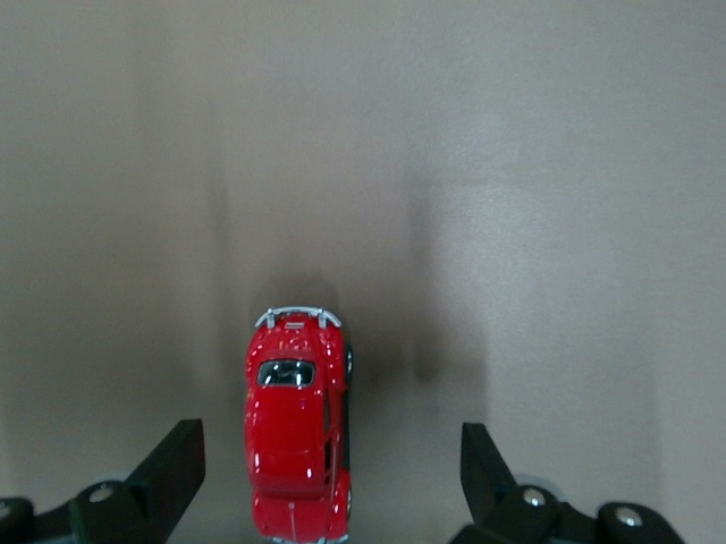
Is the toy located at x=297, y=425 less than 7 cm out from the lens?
No
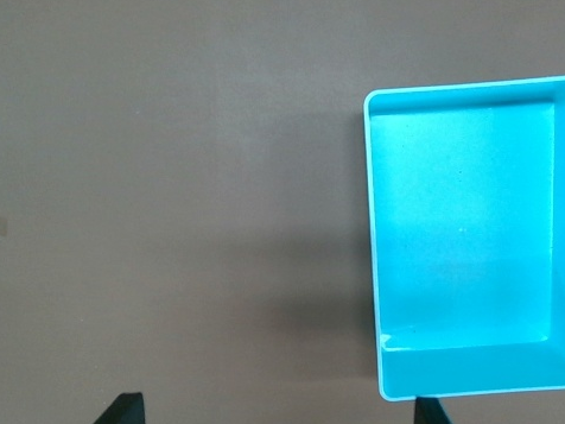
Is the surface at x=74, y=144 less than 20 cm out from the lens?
No
